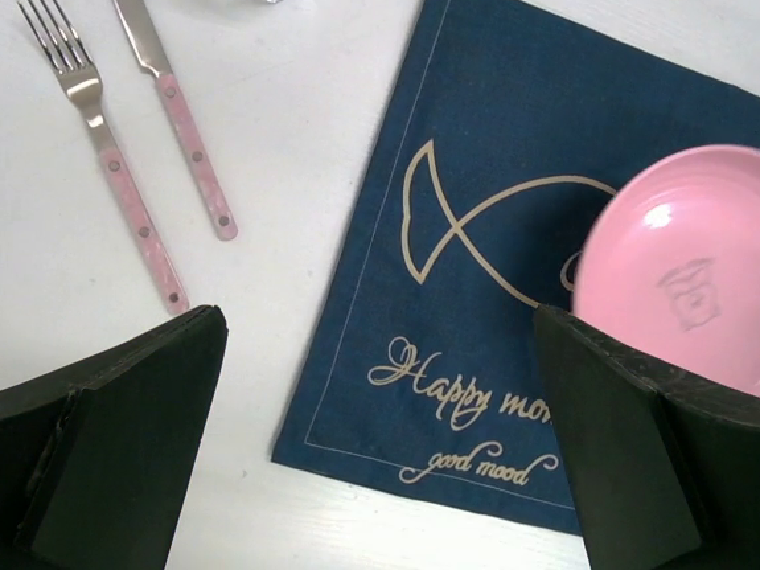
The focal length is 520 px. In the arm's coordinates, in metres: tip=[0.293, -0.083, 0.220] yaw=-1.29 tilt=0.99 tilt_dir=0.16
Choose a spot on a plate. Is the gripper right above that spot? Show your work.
Plate: at (698, 269)
Where the gripper would land: (339, 311)
Offset right in the image ≈ 0.262 m
Offset up in the image ≈ 0.027 m
Image right, in the arm's axes = (cos(yaw), sin(yaw)) = (cos(-1.29), sin(-1.29)) = (0.277, -0.961)
Image up, in the arm's axes = (-sin(yaw), cos(yaw)) = (0.961, 0.277)
Move = offset right · image right + offset up · image up = 0.262 · (0.277, -0.961) + 0.027 · (0.961, 0.277) = (0.099, -0.244) m
Goal = tip + move = (0.293, -0.083) + (0.099, -0.244) = (0.392, -0.327) m
Distance to move = √(0.099² + (-0.244)²) = 0.263 m
Lined up (within 0.02 m)? 0.263 ≥ 0.02, so no
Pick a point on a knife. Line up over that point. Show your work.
Knife: at (143, 35)
Where the gripper would land: (339, 311)
Offset right in the image ≈ -0.130 m
Offset up in the image ≈ 0.184 m
Image right, in the arm's axes = (cos(yaw), sin(yaw)) = (cos(-1.29), sin(-1.29)) = (0.277, -0.961)
Image up, in the arm's axes = (-sin(yaw), cos(yaw)) = (0.961, 0.277)
Move = offset right · image right + offset up · image up = -0.130 · (0.277, -0.961) + 0.184 · (0.961, 0.277) = (0.141, 0.176) m
Goal = tip + move = (0.293, -0.083) + (0.141, 0.176) = (0.434, 0.093) m
Distance to move = √(0.141² + 0.176²) = 0.226 m
Lined up already (within 0.02 m)? 0.226 ≥ 0.02, so no
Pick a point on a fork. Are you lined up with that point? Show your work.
Fork: at (66, 53)
Where the gripper would land: (339, 311)
Offset right in the image ≈ -0.177 m
Offset up in the image ≈ 0.167 m
Image right, in the arm's axes = (cos(yaw), sin(yaw)) = (cos(-1.29), sin(-1.29)) = (0.277, -0.961)
Image up, in the arm's axes = (-sin(yaw), cos(yaw)) = (0.961, 0.277)
Move = offset right · image right + offset up · image up = -0.177 · (0.277, -0.961) + 0.167 · (0.961, 0.277) = (0.111, 0.216) m
Goal = tip + move = (0.293, -0.083) + (0.111, 0.216) = (0.404, 0.133) m
Distance to move = √(0.111² + 0.216²) = 0.243 m
Lined up (within 0.02 m)? 0.243 ≥ 0.02, so no
